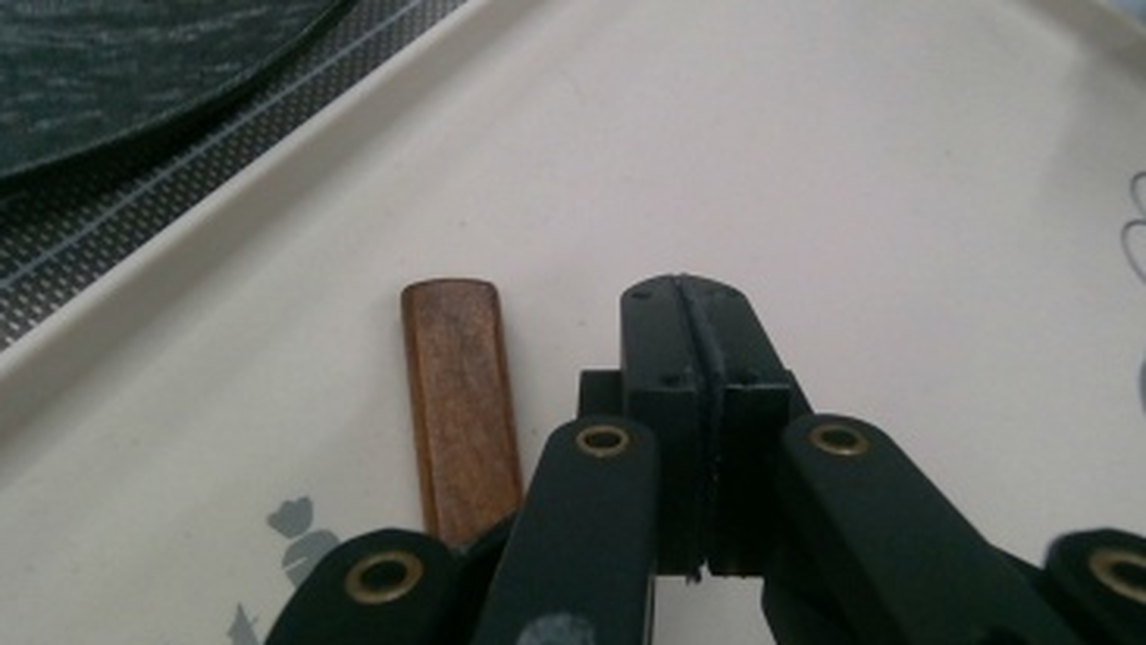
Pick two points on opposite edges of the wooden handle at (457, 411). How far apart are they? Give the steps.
Physical size ~ 1.5 cm
Edges: (415, 416), (511, 406)
Apparent size = sqrt((511 - 415)**2 + (416 - 406)**2) = 97 px
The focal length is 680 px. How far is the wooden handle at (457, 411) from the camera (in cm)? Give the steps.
Depth = focal length * physical size / apparent size = 680 * 1.5 / 97 = 10.5 cm
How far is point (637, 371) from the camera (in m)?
0.08
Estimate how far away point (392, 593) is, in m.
0.06
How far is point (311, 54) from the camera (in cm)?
14.4
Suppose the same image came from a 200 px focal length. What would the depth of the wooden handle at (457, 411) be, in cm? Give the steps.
Depth = focal length * physical size / apparent size = 200 * 1.5 / 97 = 3.1 cm
